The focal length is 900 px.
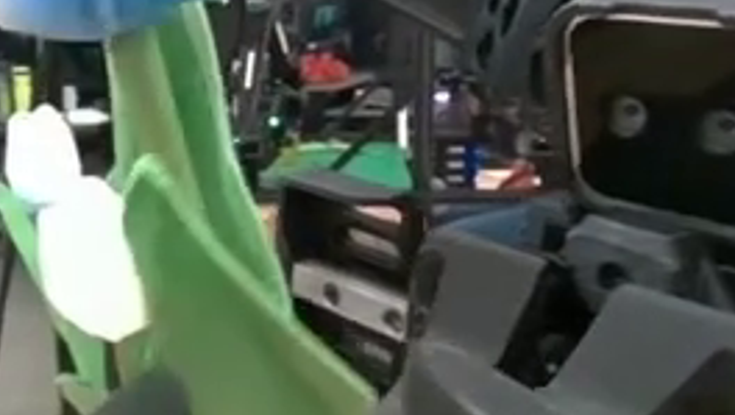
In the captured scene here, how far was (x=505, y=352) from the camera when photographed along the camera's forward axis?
16.8 centimetres

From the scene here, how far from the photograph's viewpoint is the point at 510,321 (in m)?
0.17

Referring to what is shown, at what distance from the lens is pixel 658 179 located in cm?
18.8

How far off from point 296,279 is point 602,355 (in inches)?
3.74

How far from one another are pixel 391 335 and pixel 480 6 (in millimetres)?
123

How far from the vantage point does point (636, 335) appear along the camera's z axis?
159mm

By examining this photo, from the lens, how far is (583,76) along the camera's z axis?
19.2 centimetres

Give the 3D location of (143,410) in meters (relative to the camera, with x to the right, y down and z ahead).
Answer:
(-0.021, 0.019, 0.082)

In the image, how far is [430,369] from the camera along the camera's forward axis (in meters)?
0.10

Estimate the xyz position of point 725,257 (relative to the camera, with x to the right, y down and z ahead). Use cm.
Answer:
(6.7, 1.0, 18.4)

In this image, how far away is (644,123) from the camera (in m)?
0.19

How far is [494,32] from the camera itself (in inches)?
10.80

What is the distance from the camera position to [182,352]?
0.326 ft

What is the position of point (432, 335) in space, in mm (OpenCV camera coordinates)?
(12, 24, 175)
